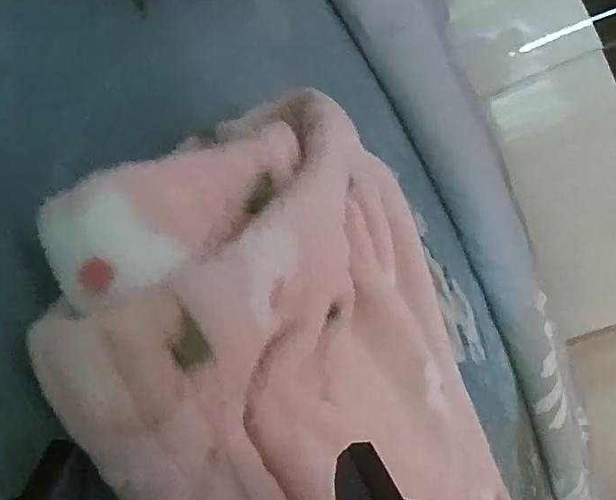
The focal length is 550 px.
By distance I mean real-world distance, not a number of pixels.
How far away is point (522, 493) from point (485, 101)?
4.945 feet

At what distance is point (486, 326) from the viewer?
623 millimetres

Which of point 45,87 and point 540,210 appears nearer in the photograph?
point 45,87

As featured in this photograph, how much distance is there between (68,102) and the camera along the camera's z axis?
0.147m

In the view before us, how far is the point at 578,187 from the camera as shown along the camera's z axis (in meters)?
1.827

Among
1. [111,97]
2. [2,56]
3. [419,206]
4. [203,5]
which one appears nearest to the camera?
[2,56]

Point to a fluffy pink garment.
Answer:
(268, 357)

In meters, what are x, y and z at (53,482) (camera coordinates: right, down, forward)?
(-0.044, 0.041, 0.083)

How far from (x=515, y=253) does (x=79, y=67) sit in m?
0.634

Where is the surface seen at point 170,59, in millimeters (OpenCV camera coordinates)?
(-54, -80, 212)

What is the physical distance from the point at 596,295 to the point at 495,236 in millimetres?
1606

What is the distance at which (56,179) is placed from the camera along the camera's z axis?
0.432ft

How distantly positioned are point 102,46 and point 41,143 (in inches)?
2.32

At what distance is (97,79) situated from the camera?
163mm

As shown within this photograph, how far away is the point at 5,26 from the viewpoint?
0.133 meters

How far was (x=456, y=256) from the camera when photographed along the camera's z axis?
60.3 centimetres

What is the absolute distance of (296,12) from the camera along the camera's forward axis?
433mm

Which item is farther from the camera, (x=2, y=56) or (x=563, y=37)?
(x=563, y=37)
